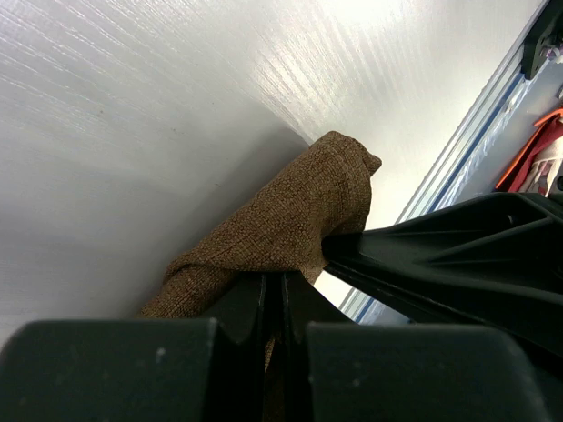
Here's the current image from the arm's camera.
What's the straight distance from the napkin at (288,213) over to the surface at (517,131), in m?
0.492 m
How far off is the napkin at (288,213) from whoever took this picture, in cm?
11.6 cm
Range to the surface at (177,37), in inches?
3.6 in
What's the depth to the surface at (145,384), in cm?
3.0 cm
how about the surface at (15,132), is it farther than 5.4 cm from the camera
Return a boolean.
true
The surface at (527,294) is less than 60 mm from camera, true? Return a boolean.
false
